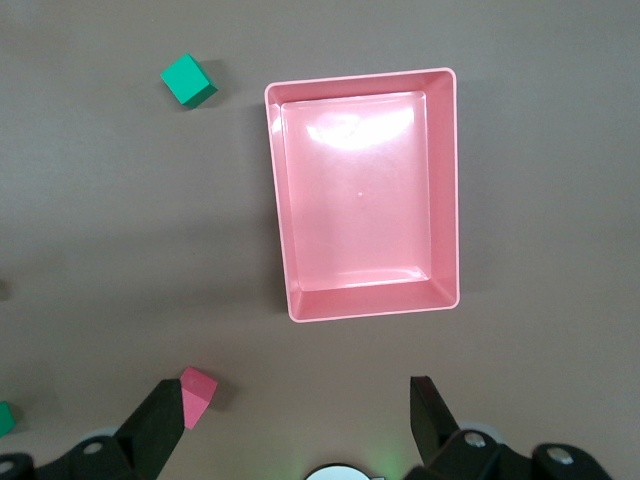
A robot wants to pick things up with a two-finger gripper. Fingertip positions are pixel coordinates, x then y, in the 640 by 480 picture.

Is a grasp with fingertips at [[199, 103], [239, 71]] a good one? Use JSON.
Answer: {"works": false, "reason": "finger_hits_object"}

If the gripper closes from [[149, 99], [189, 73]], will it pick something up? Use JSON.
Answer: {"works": false, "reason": "finger_hits_object"}

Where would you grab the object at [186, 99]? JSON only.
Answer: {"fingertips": [[172, 98], [211, 68]]}

